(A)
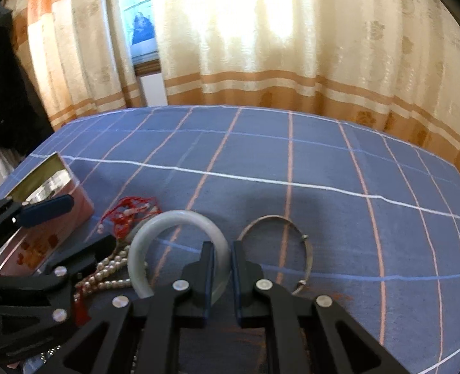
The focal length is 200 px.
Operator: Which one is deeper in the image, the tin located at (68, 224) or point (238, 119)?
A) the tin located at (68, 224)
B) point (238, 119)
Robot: B
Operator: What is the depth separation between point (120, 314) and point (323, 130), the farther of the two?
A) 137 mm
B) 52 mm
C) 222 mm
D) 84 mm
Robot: C
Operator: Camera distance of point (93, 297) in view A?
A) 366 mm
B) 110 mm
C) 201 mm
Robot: B
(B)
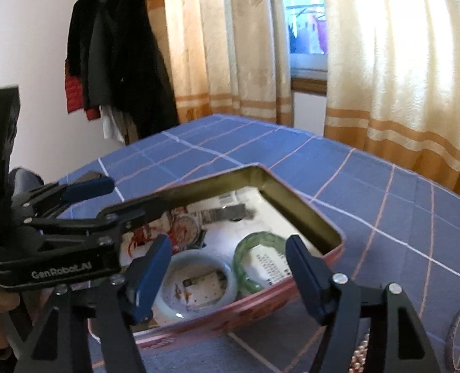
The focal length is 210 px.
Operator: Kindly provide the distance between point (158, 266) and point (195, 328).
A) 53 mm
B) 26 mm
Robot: A
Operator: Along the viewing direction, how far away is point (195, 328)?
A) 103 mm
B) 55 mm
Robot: A
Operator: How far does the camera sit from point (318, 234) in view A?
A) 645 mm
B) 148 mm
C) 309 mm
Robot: B
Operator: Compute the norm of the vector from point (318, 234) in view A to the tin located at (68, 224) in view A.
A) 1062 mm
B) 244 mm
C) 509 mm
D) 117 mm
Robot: B
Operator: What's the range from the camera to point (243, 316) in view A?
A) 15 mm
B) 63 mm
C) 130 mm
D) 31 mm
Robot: B
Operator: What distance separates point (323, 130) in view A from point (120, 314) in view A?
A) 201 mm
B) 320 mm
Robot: B
